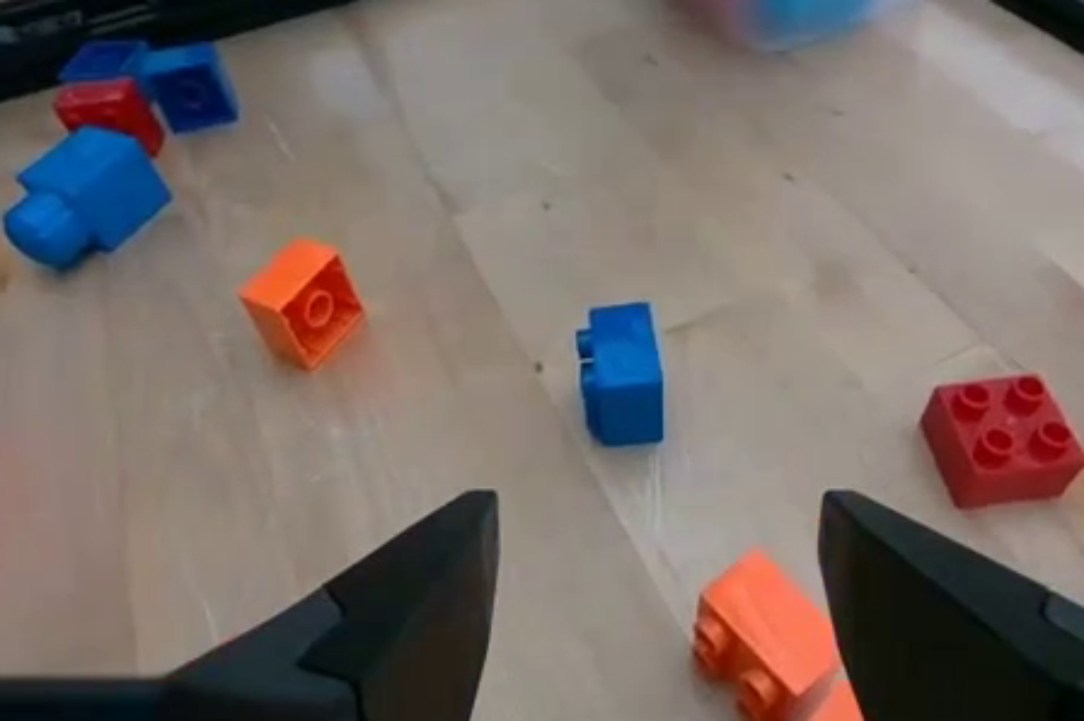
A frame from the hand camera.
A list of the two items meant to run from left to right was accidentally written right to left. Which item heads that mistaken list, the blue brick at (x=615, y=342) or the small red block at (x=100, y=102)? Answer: the blue brick
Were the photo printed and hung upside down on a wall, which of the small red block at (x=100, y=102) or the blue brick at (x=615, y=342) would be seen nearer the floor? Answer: the small red block
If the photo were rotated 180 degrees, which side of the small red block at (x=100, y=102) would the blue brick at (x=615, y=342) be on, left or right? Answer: left
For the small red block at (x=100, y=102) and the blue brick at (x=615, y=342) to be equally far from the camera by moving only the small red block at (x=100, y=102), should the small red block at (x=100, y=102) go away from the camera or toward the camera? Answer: toward the camera
